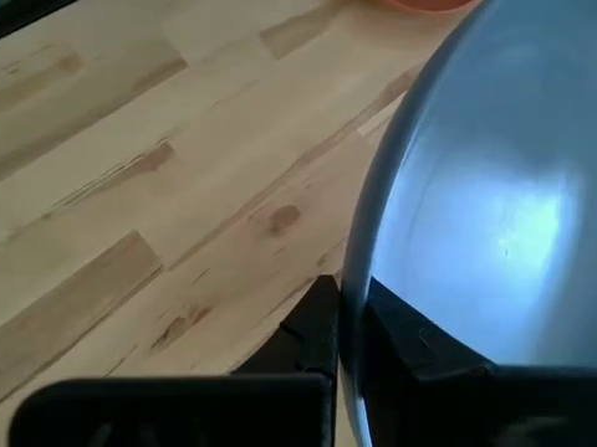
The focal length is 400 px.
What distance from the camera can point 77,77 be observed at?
0.329 m

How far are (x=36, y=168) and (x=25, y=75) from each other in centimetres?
7.6

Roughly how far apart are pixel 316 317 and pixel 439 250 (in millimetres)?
69

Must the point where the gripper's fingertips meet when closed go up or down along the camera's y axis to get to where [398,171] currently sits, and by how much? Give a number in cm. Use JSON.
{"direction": "up", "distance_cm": 3.0}

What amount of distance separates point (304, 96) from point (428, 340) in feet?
1.097

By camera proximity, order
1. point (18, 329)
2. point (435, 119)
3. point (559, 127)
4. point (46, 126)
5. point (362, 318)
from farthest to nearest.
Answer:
point (46, 126) > point (18, 329) > point (559, 127) > point (435, 119) > point (362, 318)

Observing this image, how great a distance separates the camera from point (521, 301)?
159mm

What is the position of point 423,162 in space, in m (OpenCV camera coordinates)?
(0.037, -0.018, 0.118)

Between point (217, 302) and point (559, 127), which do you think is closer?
point (559, 127)

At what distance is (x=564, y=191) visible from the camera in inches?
6.29

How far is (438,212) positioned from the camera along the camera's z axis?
0.418 ft

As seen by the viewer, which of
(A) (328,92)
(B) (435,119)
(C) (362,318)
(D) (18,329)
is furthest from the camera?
(A) (328,92)

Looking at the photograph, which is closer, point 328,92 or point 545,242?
point 545,242

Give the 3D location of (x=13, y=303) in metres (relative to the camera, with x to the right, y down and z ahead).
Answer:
(-0.207, 0.058, 0.295)

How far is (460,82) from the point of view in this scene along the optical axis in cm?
11.6

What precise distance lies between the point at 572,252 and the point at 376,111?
25.4 cm

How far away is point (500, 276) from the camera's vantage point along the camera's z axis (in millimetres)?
150

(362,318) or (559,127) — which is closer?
(362,318)

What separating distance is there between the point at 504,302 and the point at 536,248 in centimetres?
2.6

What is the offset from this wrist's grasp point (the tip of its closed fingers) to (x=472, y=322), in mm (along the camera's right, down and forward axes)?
(50, 17, 36)

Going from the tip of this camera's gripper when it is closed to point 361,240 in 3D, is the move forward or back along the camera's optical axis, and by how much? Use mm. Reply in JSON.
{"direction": "back", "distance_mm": 18}

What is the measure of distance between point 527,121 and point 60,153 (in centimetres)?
32.1

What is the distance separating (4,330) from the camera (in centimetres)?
29.1

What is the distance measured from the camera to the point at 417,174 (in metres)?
0.118

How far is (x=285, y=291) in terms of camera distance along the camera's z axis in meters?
0.342

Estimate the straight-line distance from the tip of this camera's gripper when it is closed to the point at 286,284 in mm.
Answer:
238

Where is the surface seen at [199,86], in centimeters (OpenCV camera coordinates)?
(-8.5, -11.9, 35.1)
